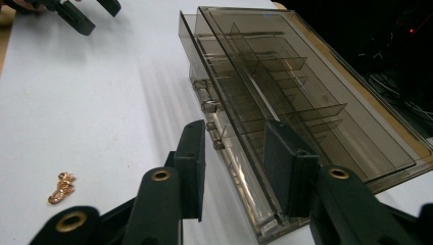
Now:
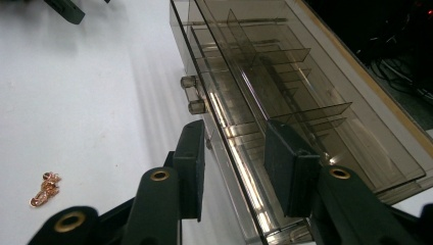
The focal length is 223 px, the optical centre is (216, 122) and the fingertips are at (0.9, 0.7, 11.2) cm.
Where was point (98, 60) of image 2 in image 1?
[107, 69]
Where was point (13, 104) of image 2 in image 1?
[29, 110]
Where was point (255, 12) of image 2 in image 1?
[256, 25]
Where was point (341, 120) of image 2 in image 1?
[337, 122]
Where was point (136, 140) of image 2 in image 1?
[146, 142]
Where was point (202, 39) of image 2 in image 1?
[209, 48]
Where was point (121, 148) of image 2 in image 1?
[131, 150]
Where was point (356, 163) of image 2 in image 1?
[353, 161]
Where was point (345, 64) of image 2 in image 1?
[338, 73]
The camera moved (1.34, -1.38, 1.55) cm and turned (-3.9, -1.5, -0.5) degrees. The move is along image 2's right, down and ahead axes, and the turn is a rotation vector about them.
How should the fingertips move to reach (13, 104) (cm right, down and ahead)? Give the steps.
In image 1: (29, 110)
Lens distortion: small
Without the rotation = (29, 110) rotated by (3.9, 1.5, 0.5) degrees = (38, 94)
Disparity in x = 38 - 13 = 25 px
Pixels from centre = 38 - 216 = -178 px
Depth = (focal length * move right - pixels from centre * move ahead) / disparity = (223 * 1.34 - (-178) * 1.55) / 25 = (298.82 - (-275.9)) / 25 = 574.72 / 25 = 23.0 cm
Right of the camera: about -21.1 cm
Down from the camera: about -1.9 cm
Offset = (right, down, depth) - fingertips = (-21.1, -1.9, 23.0) - (0.9, 0.7, 11.2) = (-22.0, -2.6, 11.8) cm
If I closed now, would that point be between the fingertips? no
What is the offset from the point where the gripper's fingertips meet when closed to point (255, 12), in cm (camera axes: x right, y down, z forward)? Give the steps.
In image 1: (256, 25)
Lens distortion: small
Without the rotation = (256, 25) rotated by (3.9, 1.5, 0.5) degrees = (264, 6)
Disparity in x = 264 - 255 = 9 px, too small to triangulate
Depth by eye: about 26.3 cm
Right of the camera = (x - centre x) * depth / focal length = (255 - 216) * 26.3 / 223 = 4.6 cm
Down from the camera = (y - centre y) * depth / focal length = (12 - 122) * 26.3 / 223 = -13.0 cm
Offset = (right, down, depth) - fingertips = (4.6, -13.0, 26.3) - (0.9, 0.7, 11.2) = (3.7, -13.7, 15.1) cm
If I closed now, would that point be between the fingertips? no
